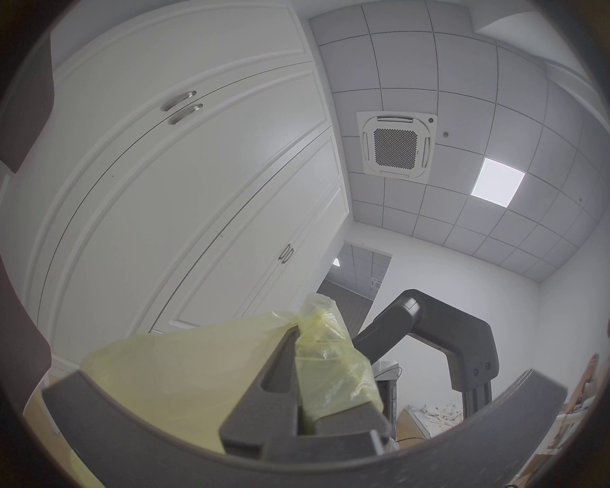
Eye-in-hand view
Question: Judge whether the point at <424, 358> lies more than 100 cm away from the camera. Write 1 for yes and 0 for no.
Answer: 1

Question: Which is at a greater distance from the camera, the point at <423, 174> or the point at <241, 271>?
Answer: point at <423, 174>

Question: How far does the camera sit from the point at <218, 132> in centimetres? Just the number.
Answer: 42.7

